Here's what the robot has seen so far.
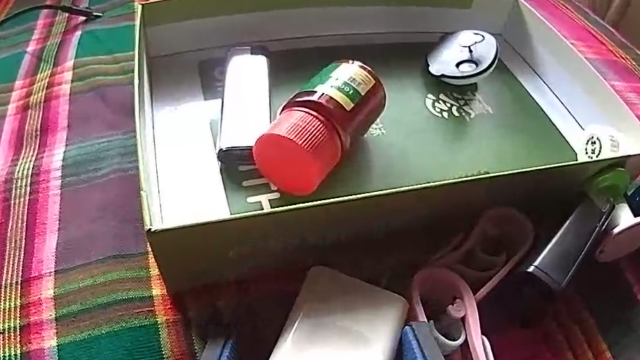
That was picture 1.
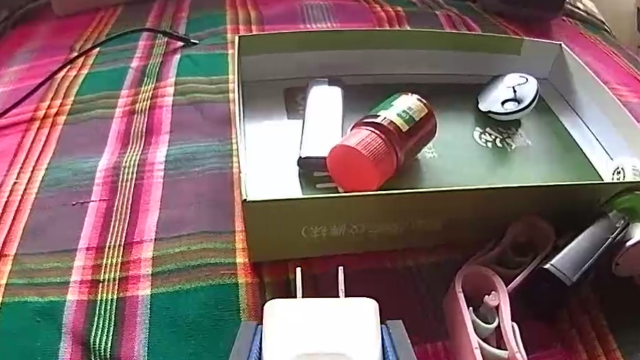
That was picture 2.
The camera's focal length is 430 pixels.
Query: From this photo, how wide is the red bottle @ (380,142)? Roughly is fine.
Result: ~1 inch
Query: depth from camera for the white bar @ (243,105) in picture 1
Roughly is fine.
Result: ~7 inches
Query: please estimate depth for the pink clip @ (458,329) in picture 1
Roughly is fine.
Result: ~5 inches
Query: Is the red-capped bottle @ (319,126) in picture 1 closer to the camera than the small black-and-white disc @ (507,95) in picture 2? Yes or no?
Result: yes
